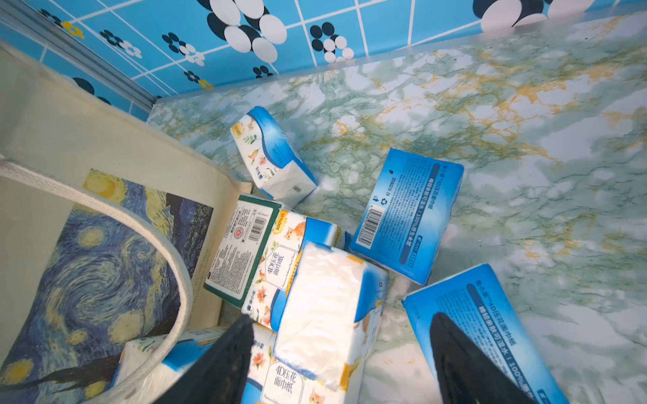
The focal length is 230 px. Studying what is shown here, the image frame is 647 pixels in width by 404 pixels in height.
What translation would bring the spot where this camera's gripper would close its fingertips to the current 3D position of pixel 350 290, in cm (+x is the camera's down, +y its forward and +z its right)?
(2.1, 9.1, 1.2)

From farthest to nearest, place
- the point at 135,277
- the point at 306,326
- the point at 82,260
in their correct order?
the point at 135,277 → the point at 82,260 → the point at 306,326

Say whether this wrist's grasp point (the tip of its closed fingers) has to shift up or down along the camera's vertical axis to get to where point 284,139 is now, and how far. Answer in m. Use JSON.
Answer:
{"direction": "up", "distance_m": 0.129}

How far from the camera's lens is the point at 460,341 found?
0.247 feet

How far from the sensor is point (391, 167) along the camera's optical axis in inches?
10.88

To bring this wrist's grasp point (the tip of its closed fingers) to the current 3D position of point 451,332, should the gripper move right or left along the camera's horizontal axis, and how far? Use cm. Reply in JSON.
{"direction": "right", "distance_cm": 4.0}

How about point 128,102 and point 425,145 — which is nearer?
point 425,145

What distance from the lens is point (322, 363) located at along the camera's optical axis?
0.17 meters

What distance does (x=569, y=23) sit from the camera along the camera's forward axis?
1.110 feet

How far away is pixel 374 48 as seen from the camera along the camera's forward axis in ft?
1.49

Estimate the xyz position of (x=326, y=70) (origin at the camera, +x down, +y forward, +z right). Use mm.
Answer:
(-244, 464, -20)

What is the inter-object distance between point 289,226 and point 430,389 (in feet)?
0.77

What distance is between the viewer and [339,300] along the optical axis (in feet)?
0.61

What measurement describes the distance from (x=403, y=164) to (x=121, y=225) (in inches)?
12.52

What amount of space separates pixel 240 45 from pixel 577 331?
2.279ft

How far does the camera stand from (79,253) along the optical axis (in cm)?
21.6

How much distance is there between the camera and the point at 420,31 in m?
0.41

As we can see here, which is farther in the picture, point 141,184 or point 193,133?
point 193,133

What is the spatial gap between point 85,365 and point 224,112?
1.482 feet

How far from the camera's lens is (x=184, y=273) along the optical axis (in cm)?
22.8

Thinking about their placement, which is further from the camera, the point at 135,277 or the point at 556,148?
the point at 556,148

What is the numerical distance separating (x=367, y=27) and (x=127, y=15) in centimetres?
51.8

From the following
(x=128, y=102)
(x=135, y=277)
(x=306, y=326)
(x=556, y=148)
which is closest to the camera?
(x=306, y=326)

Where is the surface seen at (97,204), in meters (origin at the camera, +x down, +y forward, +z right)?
(0.005, 0.191, -0.202)

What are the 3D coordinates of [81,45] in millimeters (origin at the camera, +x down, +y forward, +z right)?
(-362, 577, -652)

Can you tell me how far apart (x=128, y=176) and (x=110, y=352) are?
0.17 meters

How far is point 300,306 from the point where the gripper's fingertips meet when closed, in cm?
10.7
